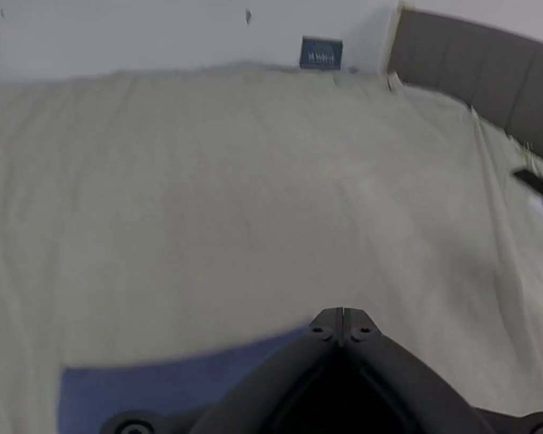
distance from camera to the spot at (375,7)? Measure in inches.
About 38.3 inches from the camera.
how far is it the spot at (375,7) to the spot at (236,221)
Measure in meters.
Roughly 1.143 meters.
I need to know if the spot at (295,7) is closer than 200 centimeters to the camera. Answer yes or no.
Yes
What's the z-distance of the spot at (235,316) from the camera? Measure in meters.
Around 0.261 meters.
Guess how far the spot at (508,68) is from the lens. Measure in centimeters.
Looks like 54.1 centimeters.
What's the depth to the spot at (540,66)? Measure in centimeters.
That's 45.1 centimeters.
